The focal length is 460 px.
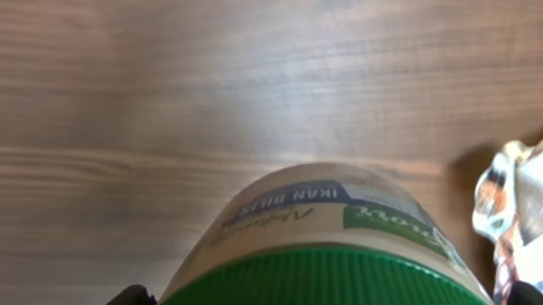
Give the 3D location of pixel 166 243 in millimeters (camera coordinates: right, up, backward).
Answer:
(-74, -65, -339)

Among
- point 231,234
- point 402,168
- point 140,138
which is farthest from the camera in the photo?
point 402,168

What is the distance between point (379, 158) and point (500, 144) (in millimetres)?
103

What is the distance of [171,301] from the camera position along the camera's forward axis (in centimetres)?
7.0

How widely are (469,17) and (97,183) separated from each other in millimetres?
298

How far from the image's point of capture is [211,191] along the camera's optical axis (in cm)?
33.8

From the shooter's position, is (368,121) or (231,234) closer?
(231,234)

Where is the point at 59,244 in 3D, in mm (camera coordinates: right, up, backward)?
(-145, -63, -331)

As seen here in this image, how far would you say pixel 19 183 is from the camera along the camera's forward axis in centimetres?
32.3

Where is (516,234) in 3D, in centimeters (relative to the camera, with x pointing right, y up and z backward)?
(18.6, -6.2, -33.5)

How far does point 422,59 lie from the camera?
34.1 centimetres

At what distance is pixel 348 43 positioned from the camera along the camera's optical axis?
33.4 centimetres

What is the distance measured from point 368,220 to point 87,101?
28.3 cm

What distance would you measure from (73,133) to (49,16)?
77 millimetres

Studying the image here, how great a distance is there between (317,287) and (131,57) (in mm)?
289

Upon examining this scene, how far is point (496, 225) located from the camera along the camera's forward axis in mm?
331

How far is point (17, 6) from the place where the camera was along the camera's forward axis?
30.8 cm

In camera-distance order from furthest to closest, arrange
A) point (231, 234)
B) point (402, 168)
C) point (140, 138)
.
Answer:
point (402, 168)
point (140, 138)
point (231, 234)

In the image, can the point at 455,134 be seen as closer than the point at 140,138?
No

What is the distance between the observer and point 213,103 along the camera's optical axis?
32.9 cm

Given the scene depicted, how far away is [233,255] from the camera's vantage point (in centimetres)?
7.1

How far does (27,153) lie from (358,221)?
301mm

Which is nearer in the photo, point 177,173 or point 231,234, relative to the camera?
point 231,234
